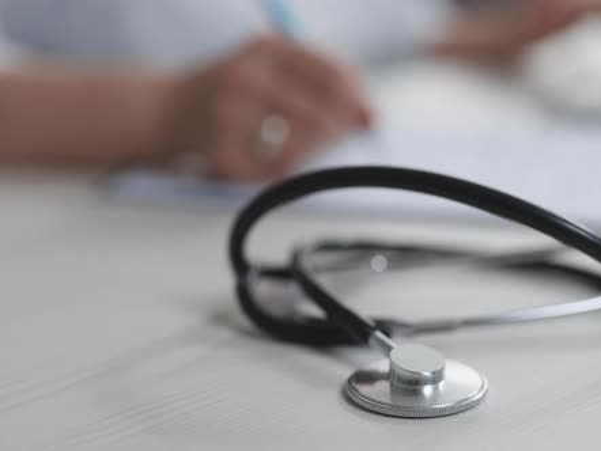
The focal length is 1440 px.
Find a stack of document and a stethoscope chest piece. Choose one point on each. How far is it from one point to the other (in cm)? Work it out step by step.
Stack of document: at (498, 165), depth ≈ 75.2 cm
Stethoscope chest piece: at (416, 385), depth ≈ 46.2 cm
Difference in the image plane ≈ 9.5 cm
Depth difference = 75.2 - 46.2 = 29.0 cm
Total distance = √(difference in the image plane² + depth difference²) = √(9.5² + 29.0²) = 30.5 cm
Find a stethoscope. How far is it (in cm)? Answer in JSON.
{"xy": [420, 363], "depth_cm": 46.7}
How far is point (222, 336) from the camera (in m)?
0.518
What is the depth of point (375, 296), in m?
0.558
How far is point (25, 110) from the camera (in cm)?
79.5
